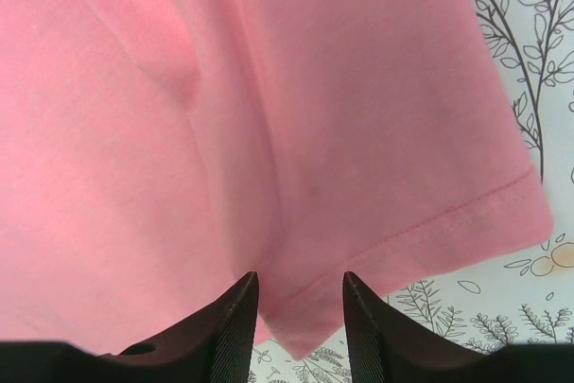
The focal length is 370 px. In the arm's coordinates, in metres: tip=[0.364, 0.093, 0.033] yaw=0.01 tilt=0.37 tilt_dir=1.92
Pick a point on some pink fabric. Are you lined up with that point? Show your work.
Pink fabric: pixel (192, 144)
Where the gripper would land: (304, 258)
Offset right in the picture ≈ -0.045 m
Offset up in the picture ≈ 0.048 m
Picture right, in the arm's axes = (cos(yaw), sin(yaw)) = (cos(0.01), sin(0.01)) = (1.000, 0.010)
Picture up, in the arm's axes = (-sin(yaw), cos(yaw)) = (-0.010, 1.000)
Move = offset right · picture right + offset up · picture up = -0.045 · (1.000, 0.010) + 0.048 · (-0.010, 1.000) = (-0.045, 0.048) m
Target = tip + move = (0.364, 0.093) + (-0.045, 0.048) = (0.319, 0.141) m
Distance to move = √((-0.045)² + 0.048²) = 0.066 m
Lined up (within 0.02 m)? 0.066 ≥ 0.02, so no
